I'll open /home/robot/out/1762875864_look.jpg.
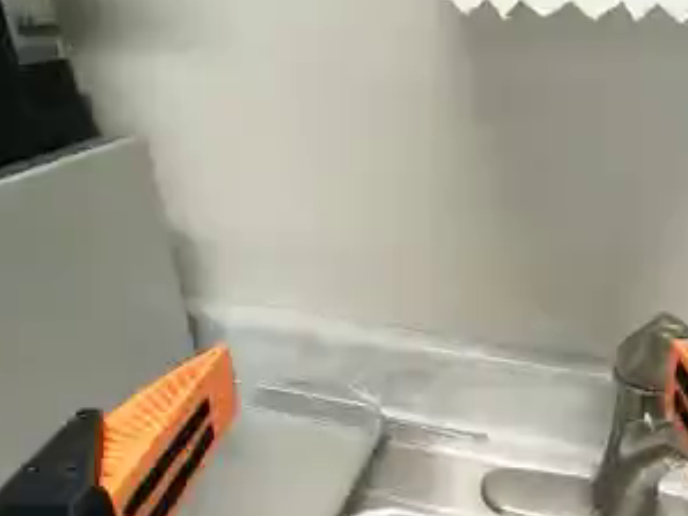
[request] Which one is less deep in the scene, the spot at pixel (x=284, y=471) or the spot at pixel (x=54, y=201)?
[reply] The spot at pixel (x=54, y=201), it seems.
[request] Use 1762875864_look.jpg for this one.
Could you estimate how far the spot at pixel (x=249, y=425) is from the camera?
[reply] Roughly 65.7 cm from the viewpoint.
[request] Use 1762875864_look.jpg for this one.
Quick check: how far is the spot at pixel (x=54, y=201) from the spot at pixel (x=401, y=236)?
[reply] ~30.2 cm
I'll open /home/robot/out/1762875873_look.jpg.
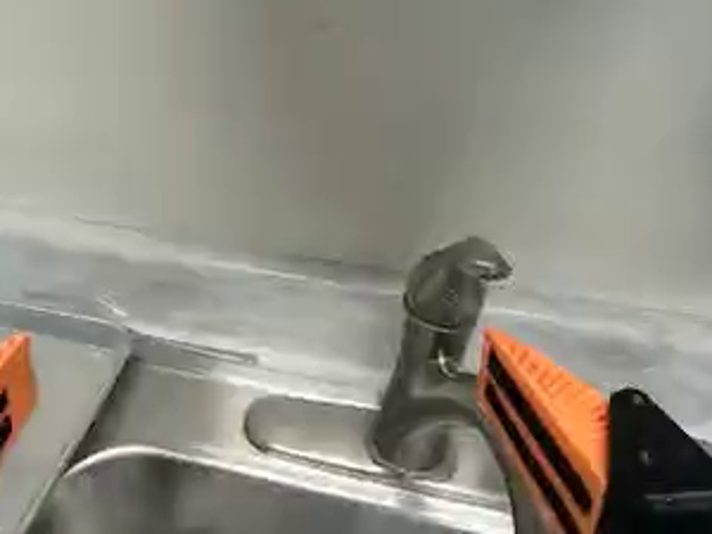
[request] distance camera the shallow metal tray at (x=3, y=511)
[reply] 38.5 cm.
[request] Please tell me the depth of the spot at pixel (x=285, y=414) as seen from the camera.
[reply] Roughly 48.3 cm from the viewpoint.
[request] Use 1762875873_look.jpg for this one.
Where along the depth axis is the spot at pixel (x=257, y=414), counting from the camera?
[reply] 48.0 cm, roughly.
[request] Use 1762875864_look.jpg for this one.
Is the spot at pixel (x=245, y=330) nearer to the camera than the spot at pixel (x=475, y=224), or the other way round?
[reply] The spot at pixel (x=475, y=224).
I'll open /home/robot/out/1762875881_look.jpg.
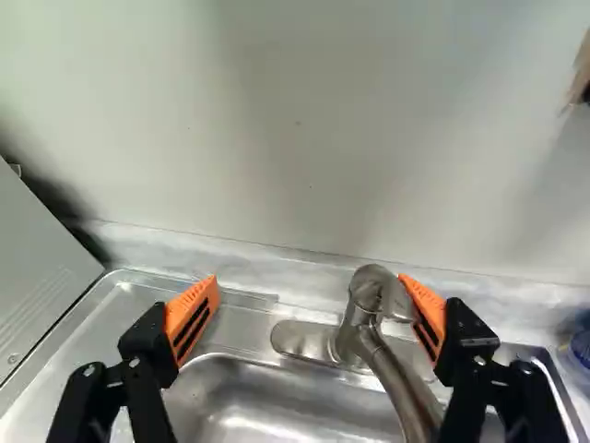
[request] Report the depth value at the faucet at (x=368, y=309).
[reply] It's 22.9 cm away.
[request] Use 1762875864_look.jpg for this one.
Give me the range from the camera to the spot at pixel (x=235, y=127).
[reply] Roughly 60.0 cm from the viewpoint.
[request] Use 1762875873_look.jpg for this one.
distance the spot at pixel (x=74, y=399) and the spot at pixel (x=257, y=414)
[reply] About 15.8 cm apart.
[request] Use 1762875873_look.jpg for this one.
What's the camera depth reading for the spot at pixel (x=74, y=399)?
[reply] Roughly 46.4 cm.
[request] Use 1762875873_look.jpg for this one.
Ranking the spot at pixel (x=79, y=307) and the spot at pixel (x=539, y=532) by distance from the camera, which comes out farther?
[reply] The spot at pixel (x=79, y=307) is further.
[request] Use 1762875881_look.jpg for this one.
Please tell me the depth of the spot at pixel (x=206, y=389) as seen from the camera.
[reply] It's about 36.9 cm away.
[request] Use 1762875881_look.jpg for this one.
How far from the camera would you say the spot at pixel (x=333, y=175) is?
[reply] Its depth is about 26.9 cm.
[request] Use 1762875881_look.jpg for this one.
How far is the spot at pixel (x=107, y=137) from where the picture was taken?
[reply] Depth: 29.3 cm.
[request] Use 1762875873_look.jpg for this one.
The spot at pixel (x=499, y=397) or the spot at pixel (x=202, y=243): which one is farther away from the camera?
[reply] The spot at pixel (x=202, y=243) is further.
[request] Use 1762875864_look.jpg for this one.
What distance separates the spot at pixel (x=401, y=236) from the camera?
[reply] I'd estimate 57.4 cm.
